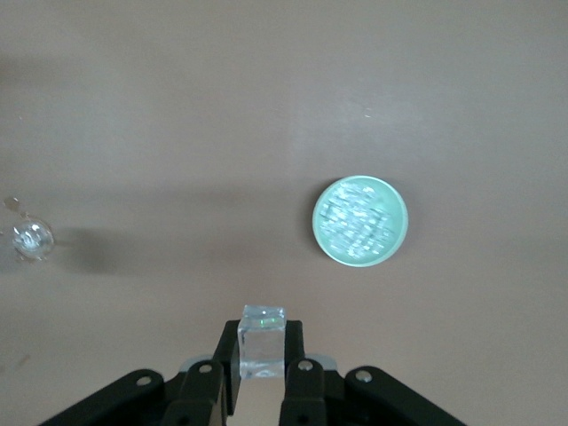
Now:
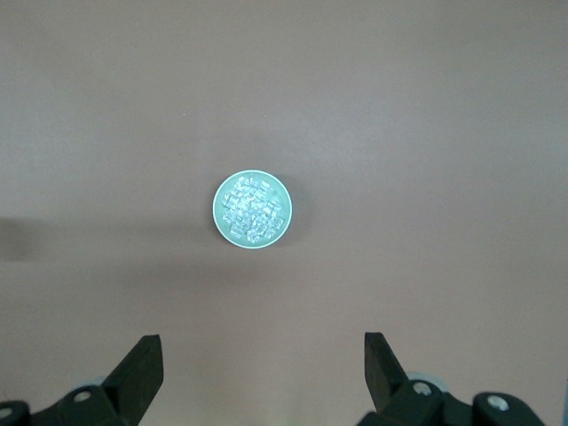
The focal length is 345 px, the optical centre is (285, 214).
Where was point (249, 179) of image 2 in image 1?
[353, 185]
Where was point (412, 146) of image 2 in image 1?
[548, 142]
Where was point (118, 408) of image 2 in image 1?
on the gripper
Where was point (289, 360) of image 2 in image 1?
hidden
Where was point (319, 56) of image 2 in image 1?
[439, 33]
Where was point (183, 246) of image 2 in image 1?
[272, 259]
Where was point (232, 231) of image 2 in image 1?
[333, 245]
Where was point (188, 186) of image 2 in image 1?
[279, 192]
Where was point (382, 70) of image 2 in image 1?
[518, 48]
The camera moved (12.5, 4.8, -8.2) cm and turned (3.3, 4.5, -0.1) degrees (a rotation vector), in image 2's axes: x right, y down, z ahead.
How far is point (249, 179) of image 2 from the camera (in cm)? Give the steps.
Same point in image 1: (353, 185)
Lens distortion: small
Without the rotation = (353, 185) rotated by (-3.3, -4.5, 0.1) degrees = (325, 205)
Parallax in x = 325 - 249 = 76 px
Pixels from centre = 325 - 285 = 40 px
Depth = (focal length * move right - pixels from centre * move ahead) / parallax = (345 * 12.5 - 40 * (-8.2)) / 76 = (4312.5 - (-328)) / 76 = 4640.5 / 76 = 61.1 cm
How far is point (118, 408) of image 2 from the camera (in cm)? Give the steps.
Same point in image 1: it moves with the camera, so can't triangulate
Depth by eye ~ 11.3 cm
